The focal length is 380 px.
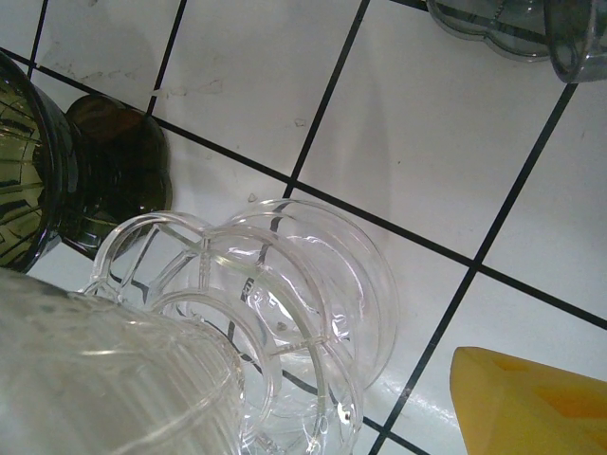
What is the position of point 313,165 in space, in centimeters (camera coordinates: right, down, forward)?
(0.5, -3.4, 19.5)

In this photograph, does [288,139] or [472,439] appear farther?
[288,139]

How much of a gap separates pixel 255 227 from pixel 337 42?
0.340ft

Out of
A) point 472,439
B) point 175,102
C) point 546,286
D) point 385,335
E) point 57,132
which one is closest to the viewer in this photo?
point 472,439

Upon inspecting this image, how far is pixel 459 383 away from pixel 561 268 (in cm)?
11.2

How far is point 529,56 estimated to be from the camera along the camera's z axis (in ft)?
0.515

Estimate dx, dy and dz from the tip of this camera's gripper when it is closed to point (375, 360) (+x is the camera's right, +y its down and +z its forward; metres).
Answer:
(0.035, 0.033, 0.101)

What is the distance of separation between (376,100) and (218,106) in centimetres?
8.7

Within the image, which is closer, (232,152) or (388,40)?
(388,40)

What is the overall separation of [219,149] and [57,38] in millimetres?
137

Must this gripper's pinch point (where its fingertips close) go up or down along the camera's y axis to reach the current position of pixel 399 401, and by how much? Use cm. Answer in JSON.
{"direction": "down", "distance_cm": 5.4}

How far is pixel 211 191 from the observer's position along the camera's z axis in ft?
0.705

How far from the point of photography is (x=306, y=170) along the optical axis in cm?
19.7

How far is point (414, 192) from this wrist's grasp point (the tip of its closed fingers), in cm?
11.6

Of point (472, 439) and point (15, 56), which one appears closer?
point (472, 439)

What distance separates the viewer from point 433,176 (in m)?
0.178

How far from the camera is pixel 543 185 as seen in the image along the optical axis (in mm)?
165

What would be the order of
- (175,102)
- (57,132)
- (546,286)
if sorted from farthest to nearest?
(175,102), (546,286), (57,132)

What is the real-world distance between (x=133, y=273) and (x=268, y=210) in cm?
10.1

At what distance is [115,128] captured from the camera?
219mm

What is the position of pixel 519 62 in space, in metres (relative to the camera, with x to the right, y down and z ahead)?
(0.095, -0.074, 0.163)

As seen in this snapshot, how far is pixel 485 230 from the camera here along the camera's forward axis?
174 mm

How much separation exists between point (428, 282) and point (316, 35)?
0.136 metres

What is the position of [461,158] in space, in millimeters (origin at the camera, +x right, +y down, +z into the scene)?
(74, -34, 174)

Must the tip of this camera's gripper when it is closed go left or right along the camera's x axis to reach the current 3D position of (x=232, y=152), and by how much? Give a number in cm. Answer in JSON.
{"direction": "left", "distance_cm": 4.1}

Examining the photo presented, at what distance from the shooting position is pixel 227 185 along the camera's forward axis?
21.1 cm

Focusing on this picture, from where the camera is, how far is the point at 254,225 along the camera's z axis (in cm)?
20.6
